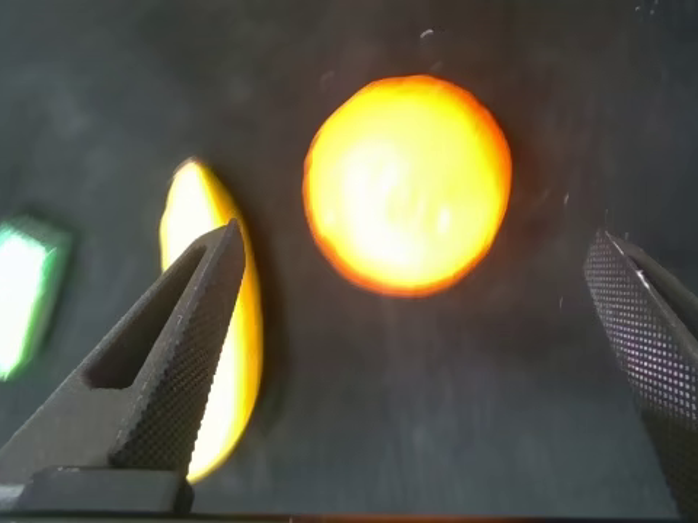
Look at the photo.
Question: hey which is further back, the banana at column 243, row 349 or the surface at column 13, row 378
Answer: The surface at column 13, row 378

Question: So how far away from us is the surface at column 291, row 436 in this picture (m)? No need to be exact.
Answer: 0.26 metres

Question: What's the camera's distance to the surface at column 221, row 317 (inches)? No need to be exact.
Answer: 5 inches

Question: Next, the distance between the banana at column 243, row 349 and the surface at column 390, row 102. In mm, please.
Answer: 134 millimetres

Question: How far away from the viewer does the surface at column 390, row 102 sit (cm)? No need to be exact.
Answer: 14 centimetres

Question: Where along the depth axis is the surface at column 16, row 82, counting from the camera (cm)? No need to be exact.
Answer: 21 centimetres

